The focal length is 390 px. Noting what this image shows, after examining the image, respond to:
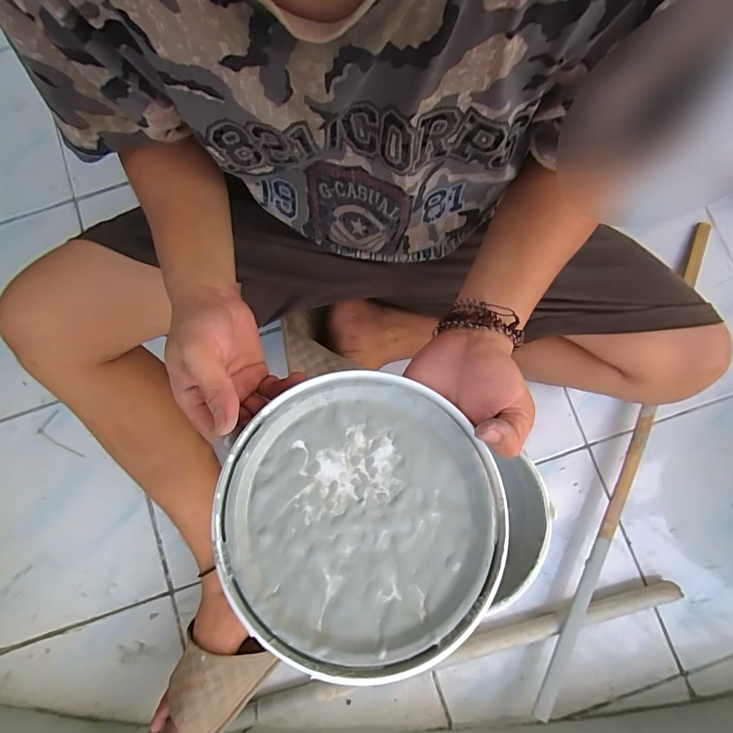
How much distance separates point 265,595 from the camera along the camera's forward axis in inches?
8.71

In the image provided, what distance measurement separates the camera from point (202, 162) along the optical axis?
368mm

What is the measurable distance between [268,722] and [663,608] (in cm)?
53.2

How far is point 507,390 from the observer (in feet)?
0.879

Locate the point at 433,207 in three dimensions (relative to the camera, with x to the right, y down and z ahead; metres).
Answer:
(0.061, -0.144, 0.356)

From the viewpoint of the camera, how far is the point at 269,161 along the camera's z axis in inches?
12.37

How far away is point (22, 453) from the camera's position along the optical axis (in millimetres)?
554

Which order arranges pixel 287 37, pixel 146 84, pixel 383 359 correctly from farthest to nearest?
pixel 383 359, pixel 146 84, pixel 287 37

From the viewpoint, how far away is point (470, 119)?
0.837 ft

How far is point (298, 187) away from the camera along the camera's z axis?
14.05 inches

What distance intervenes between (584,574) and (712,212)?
1.883 ft

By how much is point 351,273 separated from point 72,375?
1.011 ft

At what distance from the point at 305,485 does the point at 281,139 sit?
24.1cm

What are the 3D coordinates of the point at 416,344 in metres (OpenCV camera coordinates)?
(0.064, -0.028, 0.509)

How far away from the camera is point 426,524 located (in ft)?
0.813

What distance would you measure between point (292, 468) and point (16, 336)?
0.346 meters

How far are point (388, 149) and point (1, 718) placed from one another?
2.563 ft

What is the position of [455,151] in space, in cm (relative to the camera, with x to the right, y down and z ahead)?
(6.5, -15.7, 28.9)

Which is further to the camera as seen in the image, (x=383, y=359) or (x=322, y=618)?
(x=383, y=359)

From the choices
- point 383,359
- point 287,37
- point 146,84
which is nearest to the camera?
point 287,37

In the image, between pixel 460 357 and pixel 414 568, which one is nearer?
pixel 414 568

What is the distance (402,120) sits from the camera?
25.1 cm

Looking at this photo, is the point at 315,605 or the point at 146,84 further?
the point at 146,84
